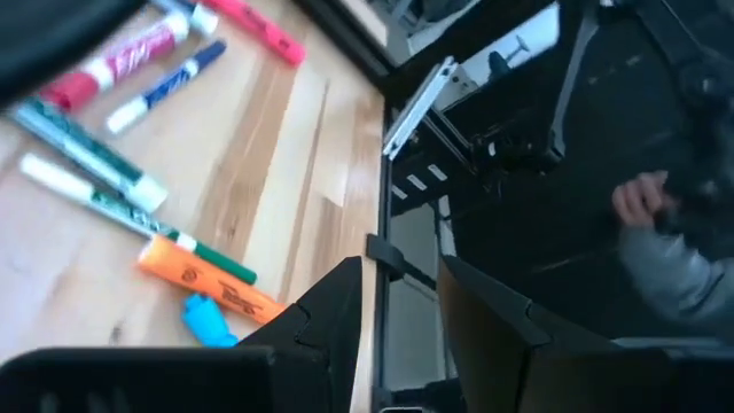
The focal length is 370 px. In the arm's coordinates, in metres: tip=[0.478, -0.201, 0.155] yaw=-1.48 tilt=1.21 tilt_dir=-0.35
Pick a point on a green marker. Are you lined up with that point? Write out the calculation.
Green marker: pixel (47, 172)
Going straight down, the gripper lands at: (160, 371)
Gap right in the picture ≈ -0.088 m
Gap up in the picture ≈ 0.075 m
Picture right, in the arm's axes = (cos(yaw), sin(yaw)) = (cos(-1.48), sin(-1.48)) = (0.091, -0.996)
Picture up, in the arm's axes = (-sin(yaw), cos(yaw)) = (0.996, 0.091)
Move = gap right × picture right + gap up × picture up = -0.088 × (0.091, -0.996) + 0.075 × (0.996, 0.091) = (0.067, 0.094) m
Target = tip + move = (0.478, -0.201) + (0.067, 0.094) = (0.545, -0.107) m
Length of the move = √(0.067² + 0.094²) = 0.115 m
Lined up (within 0.02 m)? 0.115 ≥ 0.02, so no
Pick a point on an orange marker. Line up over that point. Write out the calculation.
Orange marker: pixel (166, 262)
Going straight down, the gripper lands at: (160, 371)
Gap right in the picture ≈ -0.020 m
Gap up in the picture ≈ 0.051 m
Picture right, in the arm's axes = (cos(yaw), sin(yaw)) = (cos(-1.48), sin(-1.48)) = (0.091, -0.996)
Picture up, in the arm's axes = (-sin(yaw), cos(yaw)) = (0.996, 0.091)
Move = gap right × picture right + gap up × picture up = -0.020 × (0.091, -0.996) + 0.051 × (0.996, 0.091) = (0.049, 0.025) m
Target = tip + move = (0.478, -0.201) + (0.049, 0.025) = (0.527, -0.176) m
Length of the move = √(0.049² + 0.025²) = 0.055 m
Lined up to begin with (within 0.02 m)? 0.055 ≥ 0.02, so no
